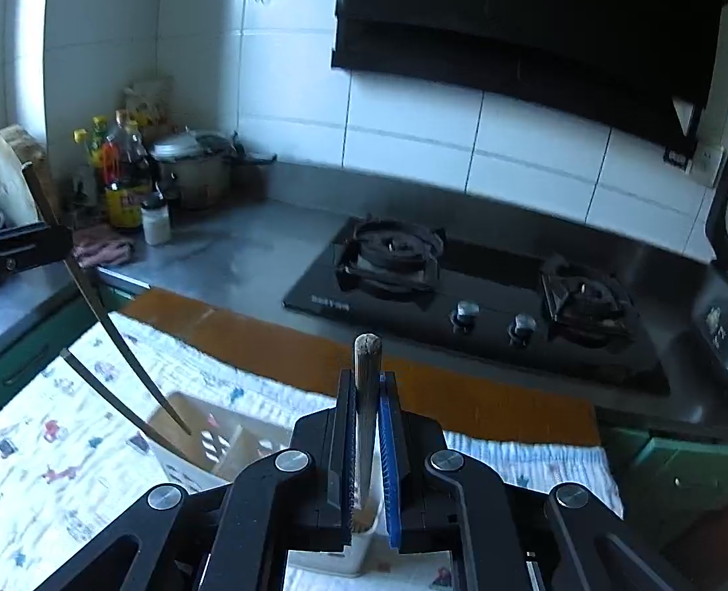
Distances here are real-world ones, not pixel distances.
Going straight from the spot at pixel 289,543 to the spot at pixel 230,466 covers 11 inches.
The spot at pixel 230,466 appears at a camera distance of 12 inches.
The spot at pixel 32,352 has a depth from the camera of 24 inches.
The direct distance between the spot at pixel 416,569 and the spot at pixel 148,343 works out to 19 inches.
From the lens, the spot at pixel 289,543 is about 3 inches away.
From the viewpoint of this photo, the spot at pixel 311,10 is 33 inches away.
